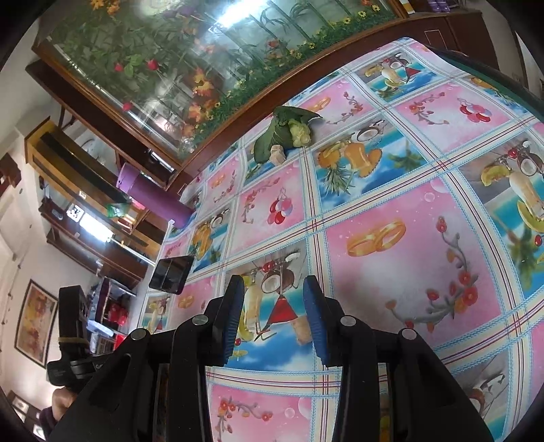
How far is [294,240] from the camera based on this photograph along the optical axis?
0.721ft

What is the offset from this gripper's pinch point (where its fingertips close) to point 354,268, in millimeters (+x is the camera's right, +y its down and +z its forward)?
(67, -3, 29)

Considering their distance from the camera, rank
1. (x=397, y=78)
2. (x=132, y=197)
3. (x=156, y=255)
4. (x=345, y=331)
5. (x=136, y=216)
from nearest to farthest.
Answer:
(x=345, y=331)
(x=397, y=78)
(x=132, y=197)
(x=136, y=216)
(x=156, y=255)

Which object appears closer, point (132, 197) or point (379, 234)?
point (379, 234)

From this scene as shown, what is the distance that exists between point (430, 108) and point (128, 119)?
165.6 centimetres

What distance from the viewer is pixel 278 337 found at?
16.8cm

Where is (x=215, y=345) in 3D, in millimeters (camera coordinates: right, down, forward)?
(-22, 46, 71)

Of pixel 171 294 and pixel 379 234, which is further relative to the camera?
pixel 171 294

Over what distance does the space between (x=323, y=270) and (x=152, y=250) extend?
2446 millimetres

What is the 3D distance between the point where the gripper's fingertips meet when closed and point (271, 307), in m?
0.075

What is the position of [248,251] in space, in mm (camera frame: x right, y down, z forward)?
(-29, 31, 265)

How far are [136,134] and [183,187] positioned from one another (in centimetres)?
55.5

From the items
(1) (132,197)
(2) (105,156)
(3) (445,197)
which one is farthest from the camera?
(2) (105,156)

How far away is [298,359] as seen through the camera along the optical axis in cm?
14.4

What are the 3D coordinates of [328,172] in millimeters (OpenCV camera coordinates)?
(71, -66, 242)

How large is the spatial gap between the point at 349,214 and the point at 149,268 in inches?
151.78

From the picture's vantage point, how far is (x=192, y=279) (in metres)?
0.327

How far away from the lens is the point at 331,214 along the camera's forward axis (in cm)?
20.5

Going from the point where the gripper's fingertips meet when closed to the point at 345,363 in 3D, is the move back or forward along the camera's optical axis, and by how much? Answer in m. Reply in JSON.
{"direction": "back", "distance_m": 0.072}

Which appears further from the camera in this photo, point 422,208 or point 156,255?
point 156,255

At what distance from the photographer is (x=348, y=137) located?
0.253 meters

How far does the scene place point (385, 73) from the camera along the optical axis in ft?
0.829

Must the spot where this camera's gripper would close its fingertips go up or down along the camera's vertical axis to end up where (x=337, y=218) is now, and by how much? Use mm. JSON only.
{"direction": "up", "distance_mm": 45}

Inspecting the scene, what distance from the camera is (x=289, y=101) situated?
401mm

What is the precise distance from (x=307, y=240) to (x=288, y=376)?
13.0 cm

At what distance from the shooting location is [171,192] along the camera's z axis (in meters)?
1.425
